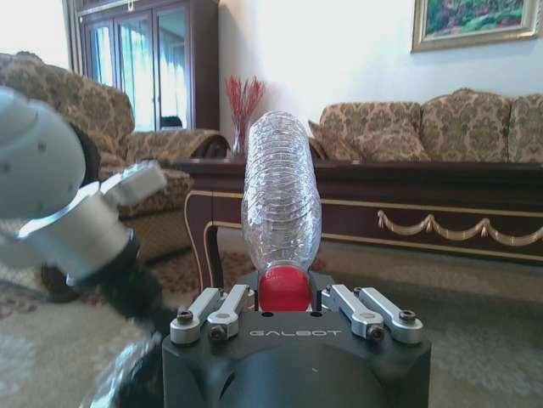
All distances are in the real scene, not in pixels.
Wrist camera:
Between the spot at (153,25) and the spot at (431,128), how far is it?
262 cm
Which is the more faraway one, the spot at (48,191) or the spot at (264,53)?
the spot at (264,53)
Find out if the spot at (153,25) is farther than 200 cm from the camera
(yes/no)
yes
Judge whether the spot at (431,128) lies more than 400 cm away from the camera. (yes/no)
no
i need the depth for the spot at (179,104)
318 cm
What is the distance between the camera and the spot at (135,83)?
336 cm
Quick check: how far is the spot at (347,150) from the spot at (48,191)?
209 cm
